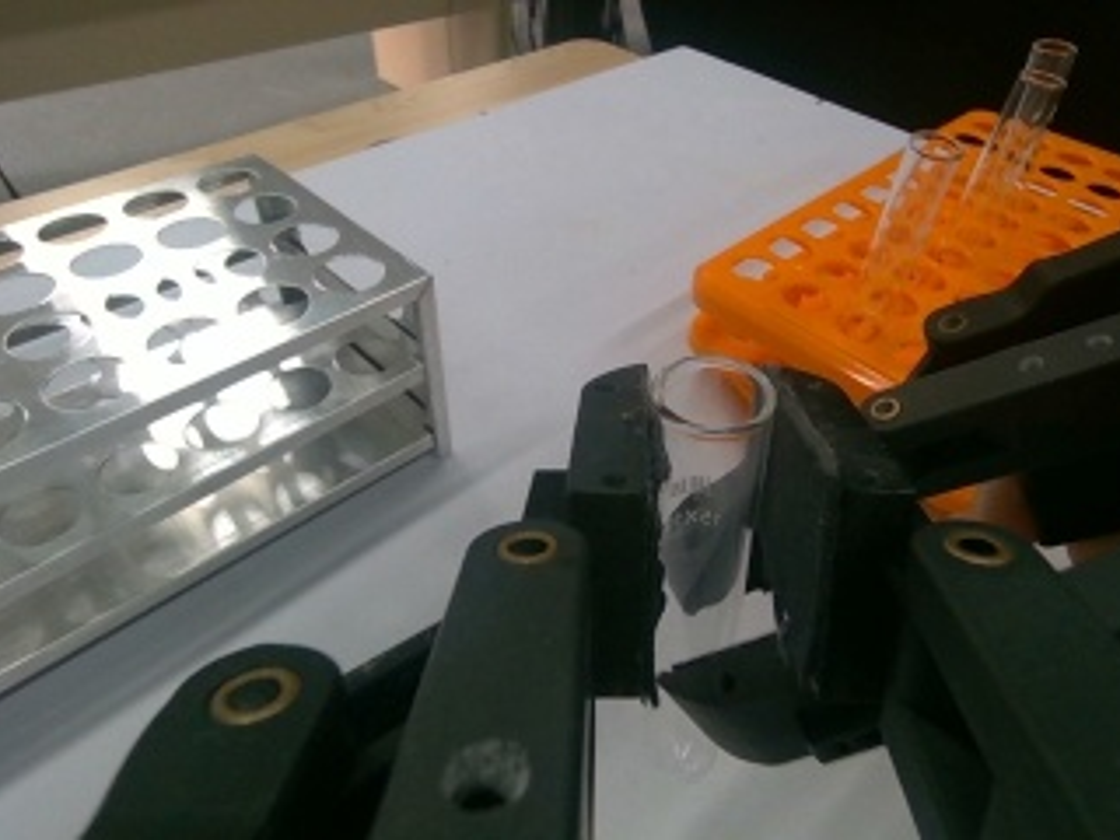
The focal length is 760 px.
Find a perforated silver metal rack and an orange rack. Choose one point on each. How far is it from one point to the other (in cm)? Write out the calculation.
Perforated silver metal rack: at (166, 348), depth ≈ 18.8 cm
Orange rack: at (782, 309), depth ≈ 25.9 cm
Gap across the image ≈ 16.8 cm
Depth gap = 25.9 - 18.8 = 7.1 cm
Distance = √(gap across the image² + depth gap²) = √(16.8² + 7.1²) = 18.2 cm
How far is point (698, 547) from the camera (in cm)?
11.0
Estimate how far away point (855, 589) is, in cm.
8.1
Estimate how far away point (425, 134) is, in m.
0.44
